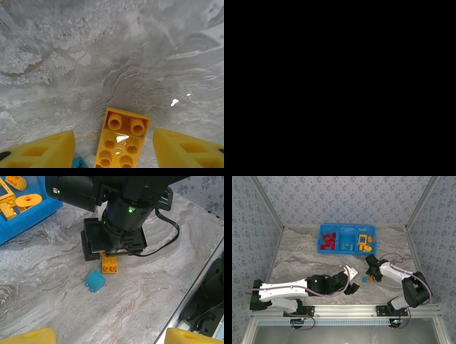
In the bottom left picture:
> Quick one: depth of the orange brick at pixel (109, 263), in inches? Answer in JSON.
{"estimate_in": 14.2}
> How far forward along the gripper's axis does the small light blue brick at pixel (95, 280) sit relative to the gripper's fingertips, in inches? Answer in JSON.
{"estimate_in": 9.0}
> How far must I translate sideways so my jaws align with the small light blue brick at pixel (95, 280), in inches? Answer in JSON. Count right as positive.
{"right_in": -1.1}
